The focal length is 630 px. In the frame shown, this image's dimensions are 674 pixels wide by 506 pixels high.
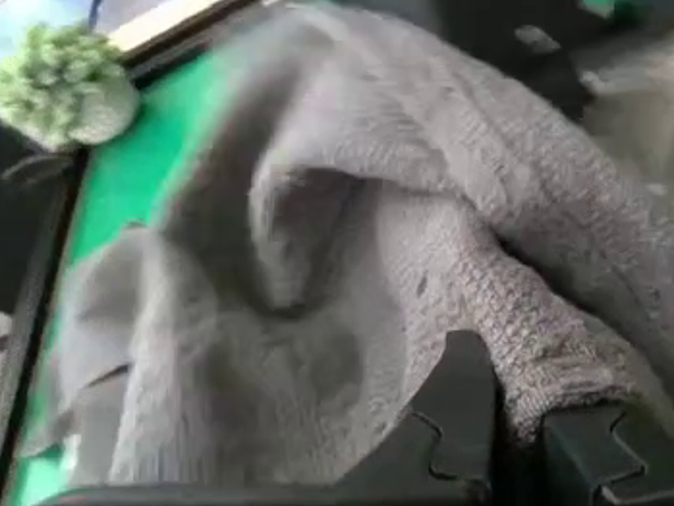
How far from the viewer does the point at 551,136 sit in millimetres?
111

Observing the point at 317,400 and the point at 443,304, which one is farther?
the point at 317,400

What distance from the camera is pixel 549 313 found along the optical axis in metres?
0.091

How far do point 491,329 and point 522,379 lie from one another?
1.4 centimetres

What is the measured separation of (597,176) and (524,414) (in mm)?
50

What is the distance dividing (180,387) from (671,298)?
0.405ft

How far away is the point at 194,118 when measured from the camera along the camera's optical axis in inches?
29.65

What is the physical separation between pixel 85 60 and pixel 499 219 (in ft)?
2.432

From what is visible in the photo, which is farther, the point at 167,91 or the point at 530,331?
the point at 167,91

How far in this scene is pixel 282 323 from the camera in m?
0.180

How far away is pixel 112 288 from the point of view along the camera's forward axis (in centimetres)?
52.8

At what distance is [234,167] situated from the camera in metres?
0.185

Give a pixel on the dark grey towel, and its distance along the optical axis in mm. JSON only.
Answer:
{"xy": [555, 365], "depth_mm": 81}

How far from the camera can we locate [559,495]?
0.221 feet

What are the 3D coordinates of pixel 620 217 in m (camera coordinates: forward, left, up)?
(0.104, -0.050, 0.006)

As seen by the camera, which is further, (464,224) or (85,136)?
(85,136)

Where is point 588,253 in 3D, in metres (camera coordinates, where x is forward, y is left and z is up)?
(0.105, -0.044, 0.000)

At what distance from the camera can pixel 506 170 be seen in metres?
0.110
